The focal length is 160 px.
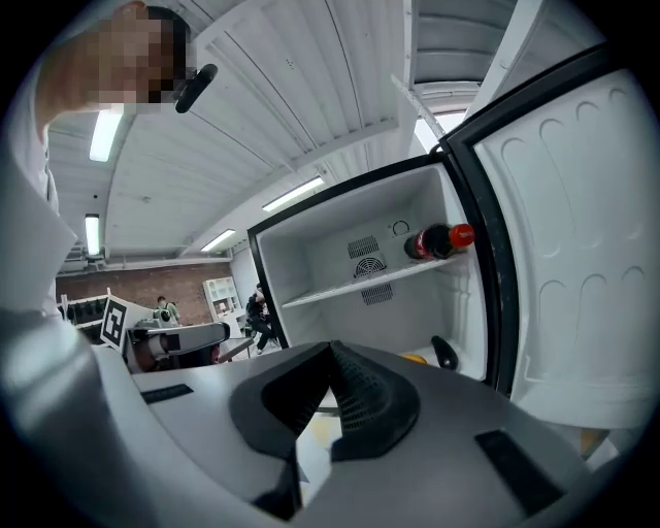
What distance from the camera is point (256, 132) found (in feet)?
4.605

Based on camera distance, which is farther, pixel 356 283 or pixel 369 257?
pixel 369 257

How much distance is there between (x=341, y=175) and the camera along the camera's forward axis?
2.948 metres

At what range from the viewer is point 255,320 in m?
2.642

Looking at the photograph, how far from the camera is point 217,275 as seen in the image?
4.154 meters

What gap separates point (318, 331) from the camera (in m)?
0.409

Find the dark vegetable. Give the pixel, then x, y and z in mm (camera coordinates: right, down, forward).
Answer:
(444, 353), at (252, 198, 270)

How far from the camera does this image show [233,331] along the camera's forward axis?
12.405 feet

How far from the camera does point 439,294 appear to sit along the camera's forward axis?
1.220 ft

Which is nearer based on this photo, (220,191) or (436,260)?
(436,260)

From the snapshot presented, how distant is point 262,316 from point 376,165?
12.335 ft

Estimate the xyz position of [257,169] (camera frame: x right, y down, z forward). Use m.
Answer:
(-1.113, -1.426, 2.034)

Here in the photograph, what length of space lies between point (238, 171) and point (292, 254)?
2.366 metres

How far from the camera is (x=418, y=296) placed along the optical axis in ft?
1.333

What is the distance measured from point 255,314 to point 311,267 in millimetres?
2752

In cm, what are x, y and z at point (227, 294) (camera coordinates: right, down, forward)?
(-309.5, 93.1, 413.9)

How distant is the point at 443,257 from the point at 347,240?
282 millimetres

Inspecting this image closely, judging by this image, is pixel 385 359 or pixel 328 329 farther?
pixel 328 329
